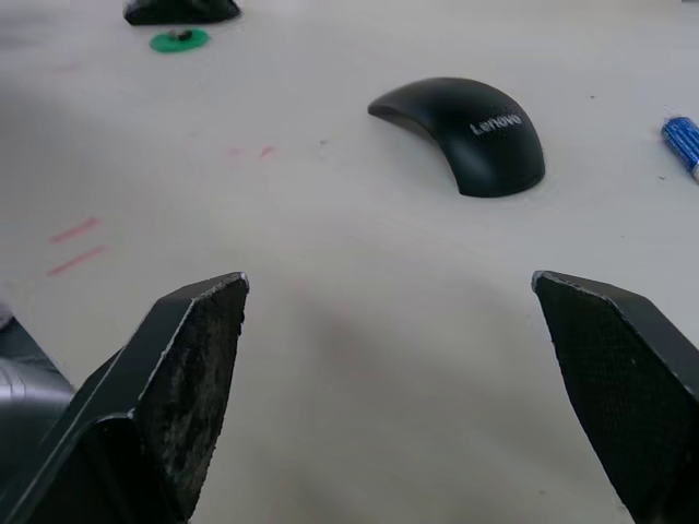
How far is point (476,87) from where the picture was taken? Reply in plain English.
=> Estimated at 22.4 centimeters.
Distance from camera to point (538,161) minus distance to point (197,416): what is it? Reply in plain English.
=> It's 13.3 centimeters farther away.
Depth check: which is nearer the camera, point (526,153) or point (189,374)? Reply in plain English.
=> Point (189,374), I think.
Guess how far point (106,242) is from the lens. Reply in plain English.
=> Around 18.0 centimeters.
